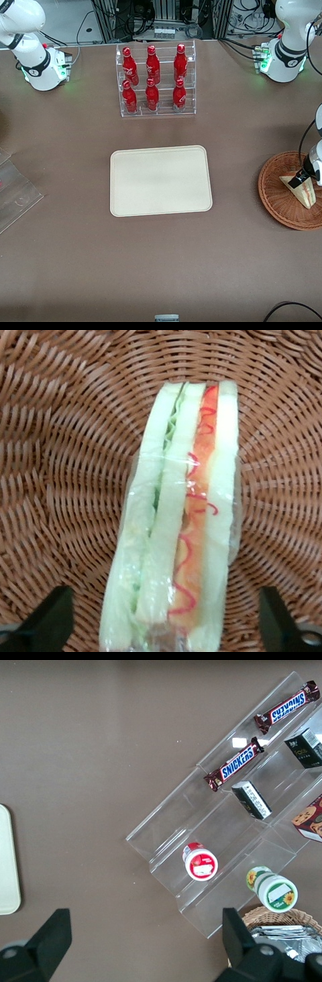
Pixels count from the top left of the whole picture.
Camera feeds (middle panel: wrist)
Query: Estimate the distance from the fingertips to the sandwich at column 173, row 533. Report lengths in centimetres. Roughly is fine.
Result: 4
